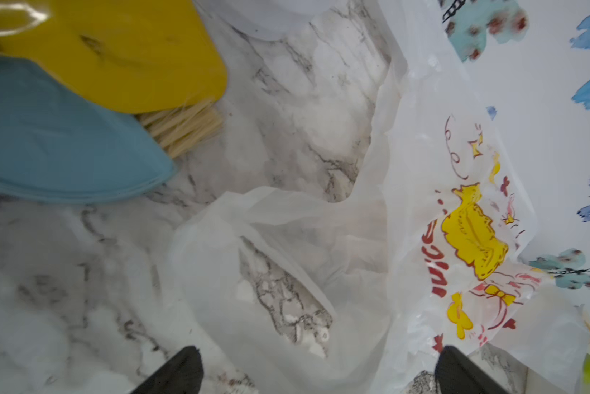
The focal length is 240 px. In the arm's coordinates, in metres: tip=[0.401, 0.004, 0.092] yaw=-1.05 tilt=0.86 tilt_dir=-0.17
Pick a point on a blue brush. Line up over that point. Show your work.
Blue brush: pixel (42, 141)
Where the gripper would land: (246, 319)
Gap right in the picture: about -0.097 m
Gap up in the picture: about 0.084 m
Picture right, in the arm's axes = (cos(yaw), sin(yaw)) = (cos(-1.05), sin(-1.05)) = (0.498, -0.867)
Picture up, in the arm's axes = (-sin(yaw), cos(yaw)) = (0.867, 0.498)
Move = gap right * picture right + gap up * picture up = -0.097 * (0.498, -0.867) + 0.084 * (0.867, 0.498) = (0.025, 0.126) m
Target = tip + move = (0.401, 0.004) + (0.025, 0.126) = (0.426, 0.130) m
Distance to move = sqrt(0.025^2 + 0.126^2) = 0.128 m
Lined up already (within 0.02 m)? 0.128 >= 0.02, so no
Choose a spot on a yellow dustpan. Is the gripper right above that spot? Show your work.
Yellow dustpan: pixel (117, 47)
Where the gripper would land: (246, 319)
Gap right in the picture: about -0.076 m
Gap up in the picture: about 0.129 m
Picture right, in the arm's axes = (cos(yaw), sin(yaw)) = (cos(-1.05), sin(-1.05)) = (0.498, -0.867)
Picture up, in the arm's axes = (-sin(yaw), cos(yaw)) = (0.867, 0.498)
Move = gap right * picture right + gap up * picture up = -0.076 * (0.498, -0.867) + 0.129 * (0.867, 0.498) = (0.074, 0.130) m
Target = tip + move = (0.401, 0.004) + (0.074, 0.130) = (0.475, 0.134) m
Distance to move = sqrt(0.074^2 + 0.130^2) = 0.150 m
Lined up (within 0.02 m)? 0.150 >= 0.02, so no
